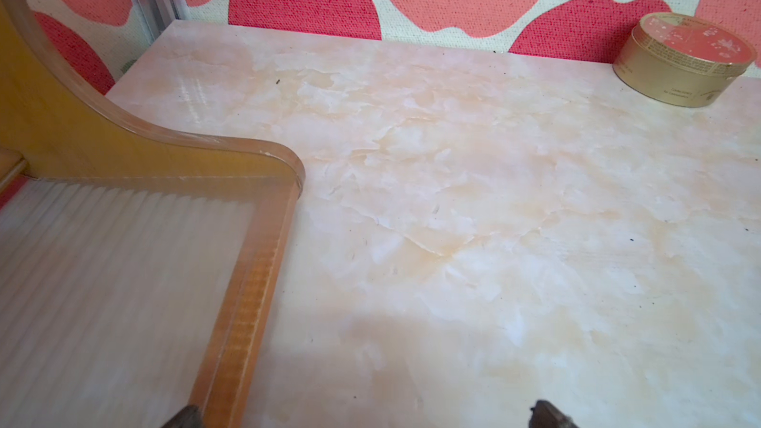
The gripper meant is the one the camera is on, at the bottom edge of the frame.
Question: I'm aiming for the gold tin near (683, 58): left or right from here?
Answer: That's right.

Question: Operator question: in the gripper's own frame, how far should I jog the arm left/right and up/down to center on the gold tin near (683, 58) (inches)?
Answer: You'd move 11.2 in right and 3.6 in up.

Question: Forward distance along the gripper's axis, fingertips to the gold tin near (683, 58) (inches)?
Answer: It's 10.0 in.

